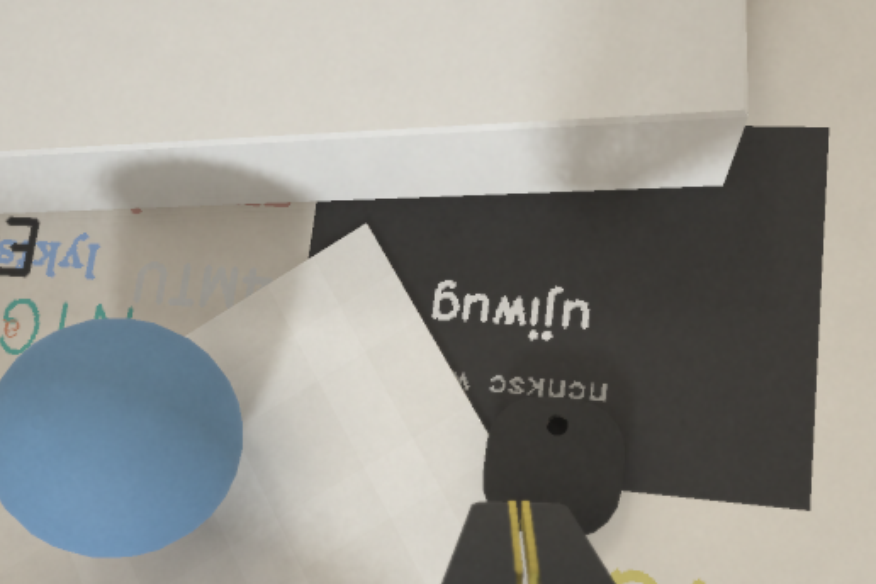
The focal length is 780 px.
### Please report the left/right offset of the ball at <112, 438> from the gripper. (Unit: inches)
2.5 inches left, roughly.

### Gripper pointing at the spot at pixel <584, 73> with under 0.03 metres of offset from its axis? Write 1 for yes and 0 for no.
0

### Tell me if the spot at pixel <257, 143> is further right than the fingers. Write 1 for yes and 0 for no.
0

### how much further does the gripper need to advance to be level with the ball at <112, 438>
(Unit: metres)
The ball at <112, 438>: 0.005 metres.

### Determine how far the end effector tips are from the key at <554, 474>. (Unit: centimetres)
The key at <554, 474> is 2.5 centimetres away.

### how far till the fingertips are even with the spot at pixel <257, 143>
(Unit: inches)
It's 1.8 inches.

